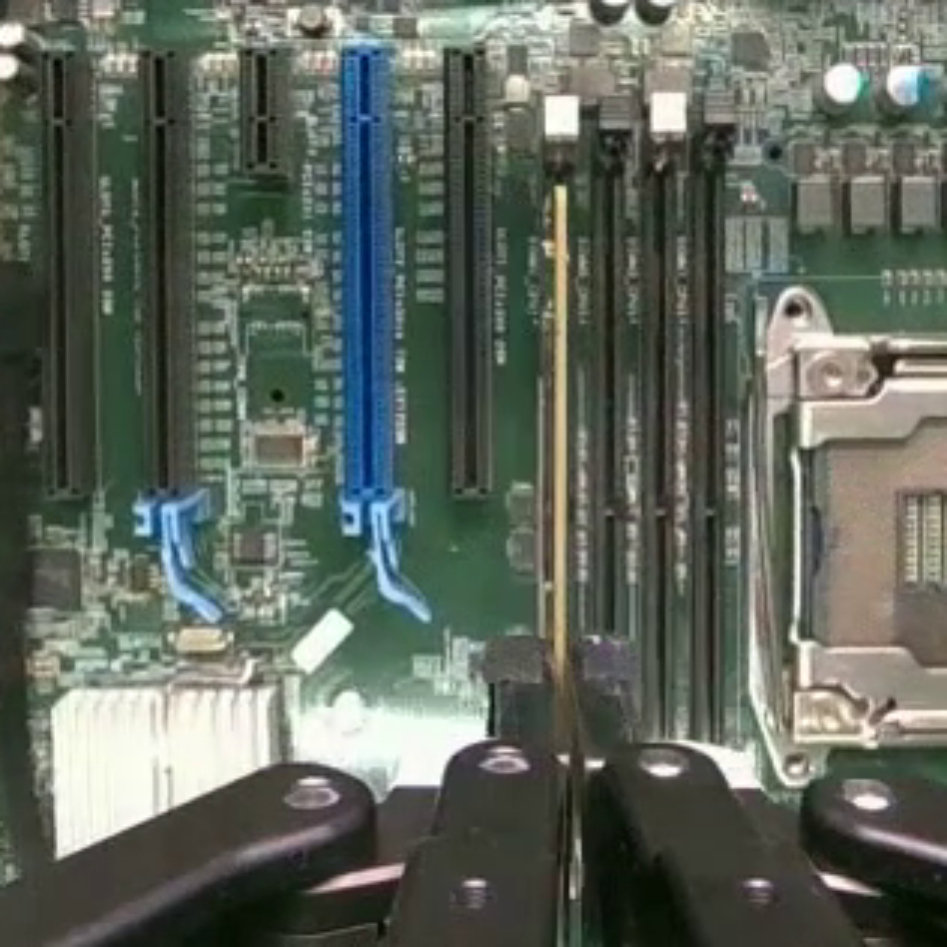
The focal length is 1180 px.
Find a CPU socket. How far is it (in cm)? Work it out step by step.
Location: (933, 472)
Opposite edges: (936, 337), (936, 744)
Size in pixels = 744 − 337 = 407 px
Actual size ≈ 8.4 cm
Depth = focal length × actual size / size in pixels = 1180 × 8.4 / 407 = 24.4 cm
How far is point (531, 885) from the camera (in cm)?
8.6
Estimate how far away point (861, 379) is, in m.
0.24
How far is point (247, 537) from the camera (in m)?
0.24
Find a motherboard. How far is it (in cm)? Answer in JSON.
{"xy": [774, 127], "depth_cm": 24.3}
